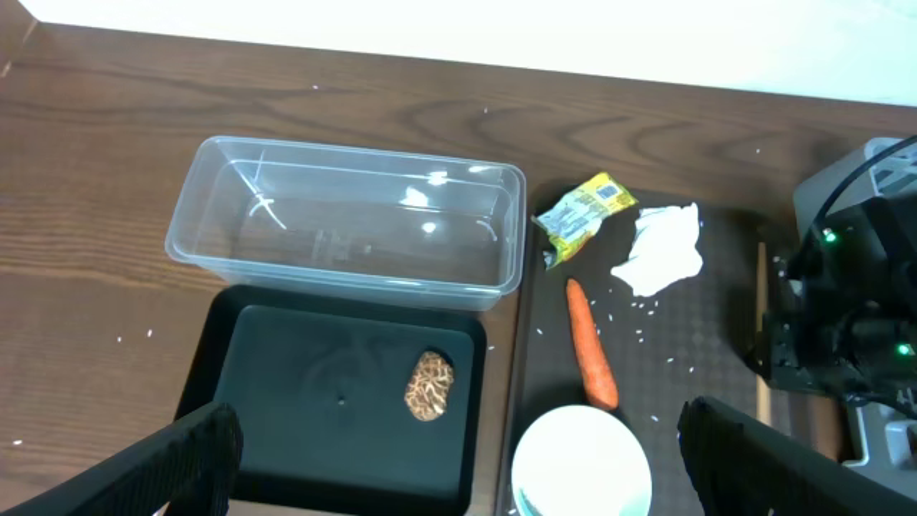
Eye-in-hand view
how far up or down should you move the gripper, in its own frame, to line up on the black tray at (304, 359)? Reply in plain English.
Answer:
The gripper should go 225mm down.
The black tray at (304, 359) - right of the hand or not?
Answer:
No.
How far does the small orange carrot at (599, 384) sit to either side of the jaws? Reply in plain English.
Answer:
I'd say 132mm to the right.
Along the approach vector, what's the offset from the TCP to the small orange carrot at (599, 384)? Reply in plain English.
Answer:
About 277mm, forward only.
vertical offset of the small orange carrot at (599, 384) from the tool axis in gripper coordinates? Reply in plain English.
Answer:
You'd move 232mm down.
